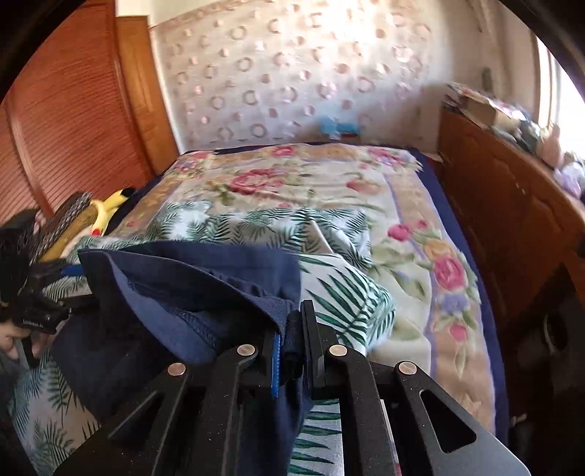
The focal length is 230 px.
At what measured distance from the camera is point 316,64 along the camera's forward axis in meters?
1.257

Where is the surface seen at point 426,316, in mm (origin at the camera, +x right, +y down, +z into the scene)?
(280, 147, 404)

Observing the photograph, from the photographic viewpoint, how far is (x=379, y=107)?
137.8 centimetres

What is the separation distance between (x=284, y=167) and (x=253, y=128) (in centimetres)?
100.1

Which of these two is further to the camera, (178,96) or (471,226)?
(178,96)

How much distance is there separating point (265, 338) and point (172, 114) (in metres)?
2.359

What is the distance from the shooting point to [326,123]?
5.052ft

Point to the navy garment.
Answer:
(176, 293)

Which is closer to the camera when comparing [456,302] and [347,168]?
[456,302]

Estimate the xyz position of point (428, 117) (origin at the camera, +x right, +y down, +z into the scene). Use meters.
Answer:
(1.036, -1.008, 1.310)

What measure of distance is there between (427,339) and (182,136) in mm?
2373

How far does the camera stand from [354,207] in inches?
29.43

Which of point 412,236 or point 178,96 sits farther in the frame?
point 178,96

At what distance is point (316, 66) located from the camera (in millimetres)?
1270

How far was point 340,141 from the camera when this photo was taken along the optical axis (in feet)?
4.788

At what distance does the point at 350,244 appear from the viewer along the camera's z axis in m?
0.582

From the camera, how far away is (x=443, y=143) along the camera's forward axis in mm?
1310

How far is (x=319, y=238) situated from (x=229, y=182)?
0.644 meters
